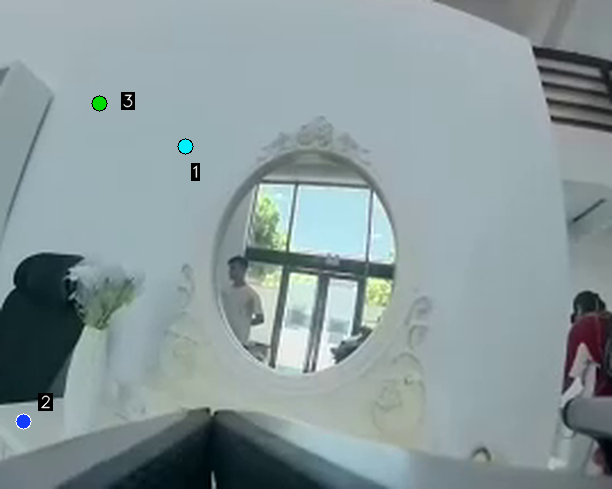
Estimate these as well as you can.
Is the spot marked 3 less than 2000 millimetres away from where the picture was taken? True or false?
true
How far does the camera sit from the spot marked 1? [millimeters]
1031 millimetres.
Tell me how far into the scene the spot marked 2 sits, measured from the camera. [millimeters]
Around 485 millimetres.
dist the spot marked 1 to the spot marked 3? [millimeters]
I get 532 millimetres.
